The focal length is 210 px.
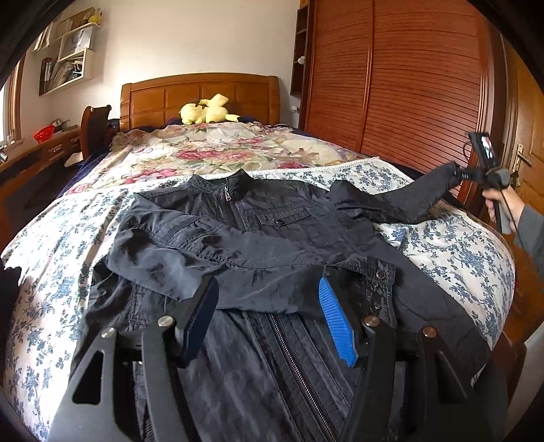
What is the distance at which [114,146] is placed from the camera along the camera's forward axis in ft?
3.408

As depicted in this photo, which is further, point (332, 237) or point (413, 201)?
point (413, 201)

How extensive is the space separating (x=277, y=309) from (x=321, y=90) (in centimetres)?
161.3

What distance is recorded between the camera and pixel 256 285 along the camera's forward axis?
252 millimetres

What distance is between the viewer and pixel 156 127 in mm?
1334

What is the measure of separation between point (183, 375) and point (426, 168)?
1.044 m

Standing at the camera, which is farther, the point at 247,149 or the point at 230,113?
the point at 230,113

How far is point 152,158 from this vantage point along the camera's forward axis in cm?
86.4

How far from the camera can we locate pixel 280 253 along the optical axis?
31.6cm

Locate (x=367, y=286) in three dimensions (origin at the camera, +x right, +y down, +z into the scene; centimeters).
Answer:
(13.4, 8.4, 25.7)

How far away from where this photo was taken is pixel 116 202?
0.454m

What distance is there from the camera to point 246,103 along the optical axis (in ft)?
5.383

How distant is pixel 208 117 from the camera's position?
1415 millimetres

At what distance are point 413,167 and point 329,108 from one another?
79.0cm

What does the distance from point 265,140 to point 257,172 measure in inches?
24.05

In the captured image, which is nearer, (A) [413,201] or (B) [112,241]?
(B) [112,241]

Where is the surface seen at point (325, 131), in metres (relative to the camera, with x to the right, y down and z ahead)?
(0.401, -0.694, 1.382)

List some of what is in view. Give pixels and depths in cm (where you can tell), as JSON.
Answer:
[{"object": "yellow plush toy", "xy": [207, 110], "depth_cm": 141.9}, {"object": "desk", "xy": [37, 149]}, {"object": "dark navy zip jacket", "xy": [272, 217], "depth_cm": 44.2}, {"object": "pink floral quilt", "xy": [217, 149], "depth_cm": 100.2}, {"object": "blue floral sheet", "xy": [459, 244]}, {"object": "sleeve", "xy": [401, 200], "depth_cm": 48.2}]
